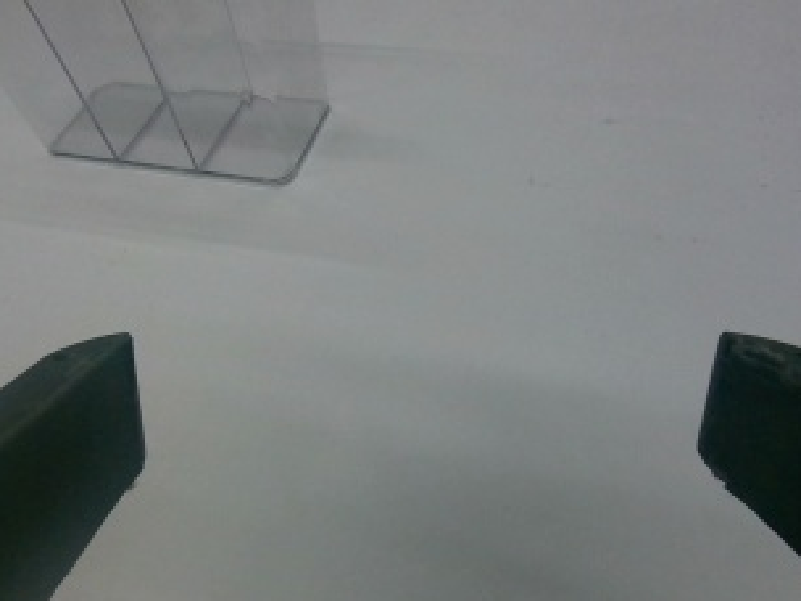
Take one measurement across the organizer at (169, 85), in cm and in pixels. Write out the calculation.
True size ~ 13.4 cm
Edge pixels: (6, 92), (325, 92)
Size in pixels = 325 - 6 = 319 px
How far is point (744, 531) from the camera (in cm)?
14.8
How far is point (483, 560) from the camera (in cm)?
15.0
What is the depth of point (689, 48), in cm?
26.9
